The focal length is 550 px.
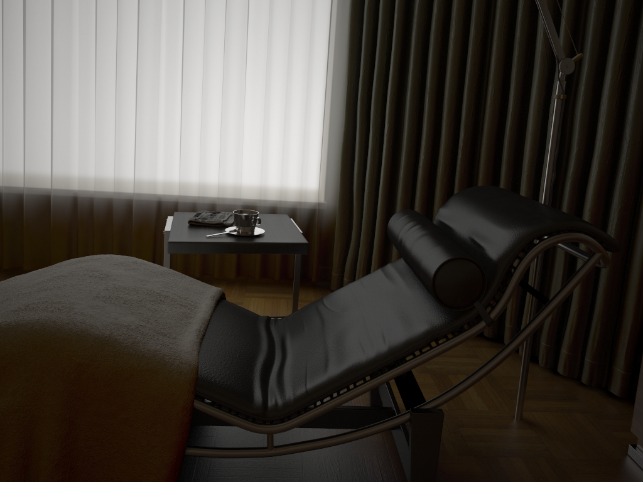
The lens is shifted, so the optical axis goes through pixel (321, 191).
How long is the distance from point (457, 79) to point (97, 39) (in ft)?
5.93

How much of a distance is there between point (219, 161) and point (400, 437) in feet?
6.06

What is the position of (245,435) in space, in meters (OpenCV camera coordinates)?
(-0.23, 0.75, 1.70)

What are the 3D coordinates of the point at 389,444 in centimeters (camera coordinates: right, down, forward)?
(21, 78, 171)

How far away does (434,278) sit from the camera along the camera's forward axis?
1.26 meters

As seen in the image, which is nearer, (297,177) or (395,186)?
(395,186)

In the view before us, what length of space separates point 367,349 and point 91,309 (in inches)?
26.1

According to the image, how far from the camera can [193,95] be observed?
2928 millimetres

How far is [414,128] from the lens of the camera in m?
2.61

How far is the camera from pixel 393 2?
8.76ft

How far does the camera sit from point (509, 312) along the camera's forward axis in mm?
2429

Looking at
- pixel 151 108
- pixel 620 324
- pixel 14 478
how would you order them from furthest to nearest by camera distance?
pixel 151 108 > pixel 620 324 > pixel 14 478

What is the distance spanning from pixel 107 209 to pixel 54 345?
1.92 meters

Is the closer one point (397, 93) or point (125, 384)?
point (125, 384)

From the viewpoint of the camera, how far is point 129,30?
286cm

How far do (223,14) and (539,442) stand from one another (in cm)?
238

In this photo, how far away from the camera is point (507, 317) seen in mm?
2443

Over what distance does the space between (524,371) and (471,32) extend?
140cm

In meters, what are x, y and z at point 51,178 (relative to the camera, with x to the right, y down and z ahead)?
(-1.42, -0.07, 2.92)

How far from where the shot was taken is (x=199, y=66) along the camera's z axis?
292 centimetres

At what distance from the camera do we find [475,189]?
1.73m

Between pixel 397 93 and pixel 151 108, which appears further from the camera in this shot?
pixel 151 108

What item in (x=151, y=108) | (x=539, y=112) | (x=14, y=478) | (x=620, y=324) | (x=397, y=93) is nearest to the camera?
(x=14, y=478)
